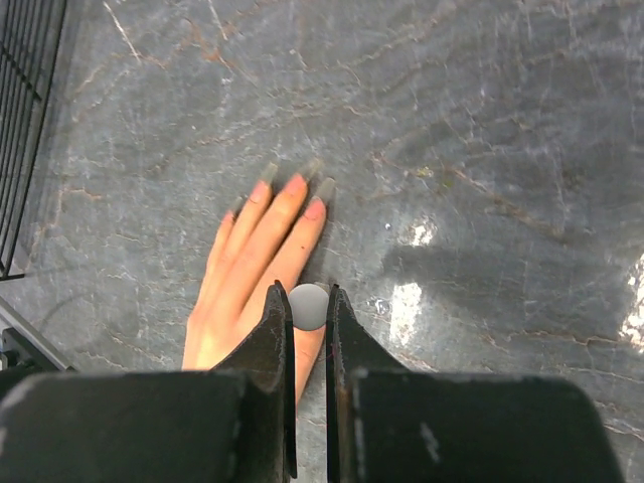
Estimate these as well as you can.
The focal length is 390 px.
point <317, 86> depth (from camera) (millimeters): 197
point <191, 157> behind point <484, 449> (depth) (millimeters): 226
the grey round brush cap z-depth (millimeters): 125
